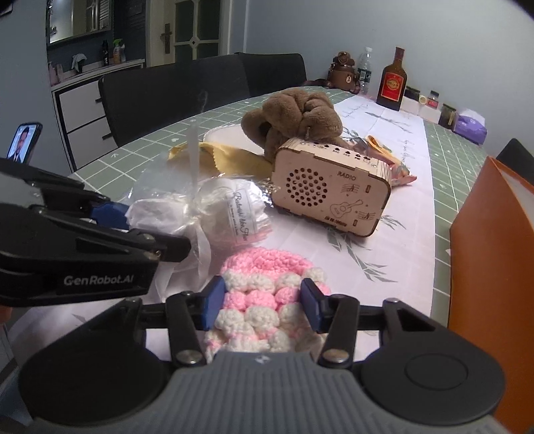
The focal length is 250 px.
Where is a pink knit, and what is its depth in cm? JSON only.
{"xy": [263, 294], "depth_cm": 14.2}
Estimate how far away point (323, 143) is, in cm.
23.6
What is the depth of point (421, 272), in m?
0.215
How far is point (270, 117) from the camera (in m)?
0.244
